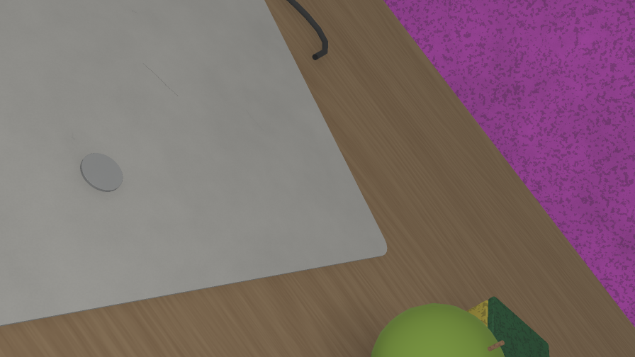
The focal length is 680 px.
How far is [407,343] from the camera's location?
0.381 m

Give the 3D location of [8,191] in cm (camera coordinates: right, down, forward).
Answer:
(-14.7, 0.6, 32.3)

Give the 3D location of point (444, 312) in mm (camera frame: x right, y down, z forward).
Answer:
(74, 78, 395)

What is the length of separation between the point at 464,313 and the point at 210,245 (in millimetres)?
154

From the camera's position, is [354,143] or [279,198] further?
[354,143]

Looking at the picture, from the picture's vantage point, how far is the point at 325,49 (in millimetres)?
609

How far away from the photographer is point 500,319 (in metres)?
0.506

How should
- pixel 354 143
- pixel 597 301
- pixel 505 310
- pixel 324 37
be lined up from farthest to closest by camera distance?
pixel 597 301 → pixel 324 37 → pixel 354 143 → pixel 505 310

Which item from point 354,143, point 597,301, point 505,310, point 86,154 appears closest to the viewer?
point 86,154

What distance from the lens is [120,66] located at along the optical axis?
0.423m

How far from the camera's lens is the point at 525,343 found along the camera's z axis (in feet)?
1.676

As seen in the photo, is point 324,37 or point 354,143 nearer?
point 354,143

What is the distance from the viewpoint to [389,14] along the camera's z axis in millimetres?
774

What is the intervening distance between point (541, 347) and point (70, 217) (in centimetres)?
36.6

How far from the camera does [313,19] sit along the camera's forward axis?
624 mm

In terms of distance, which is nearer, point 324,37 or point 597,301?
point 324,37

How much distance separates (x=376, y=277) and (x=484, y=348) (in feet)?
0.384

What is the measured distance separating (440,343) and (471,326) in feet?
0.087

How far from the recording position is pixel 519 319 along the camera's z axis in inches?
20.63

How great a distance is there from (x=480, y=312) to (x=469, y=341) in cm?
14.3

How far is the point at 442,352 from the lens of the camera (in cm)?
37.2

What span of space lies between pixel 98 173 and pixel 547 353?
0.364 meters

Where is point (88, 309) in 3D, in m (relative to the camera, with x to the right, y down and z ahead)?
(-0.107, 0.062, 0.318)
